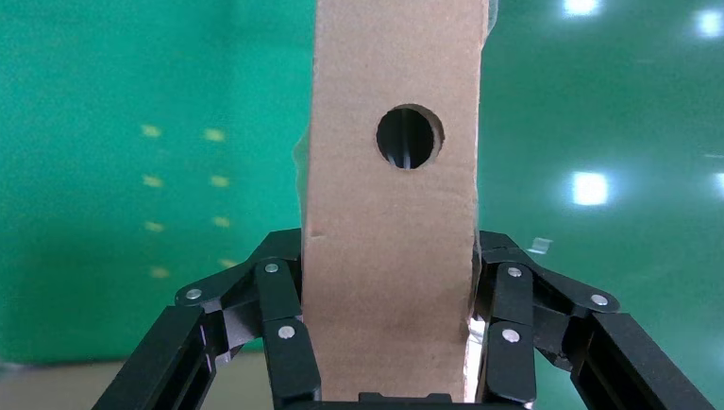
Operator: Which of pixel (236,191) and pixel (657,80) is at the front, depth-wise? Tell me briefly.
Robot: Looking at pixel (236,191) and pixel (657,80), the camera sits closer to pixel (236,191).
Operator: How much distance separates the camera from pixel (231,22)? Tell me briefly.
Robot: Measured from the camera, pixel (231,22) is 0.509 meters away.
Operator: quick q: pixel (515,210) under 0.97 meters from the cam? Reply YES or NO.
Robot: YES
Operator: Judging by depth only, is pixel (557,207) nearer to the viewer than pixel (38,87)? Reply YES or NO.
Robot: NO
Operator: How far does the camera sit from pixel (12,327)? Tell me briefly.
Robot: Pixel (12,327) has a depth from the camera of 0.430 meters.
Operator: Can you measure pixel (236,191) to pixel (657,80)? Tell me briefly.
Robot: The actual distance between pixel (236,191) and pixel (657,80) is close to 0.658 meters.
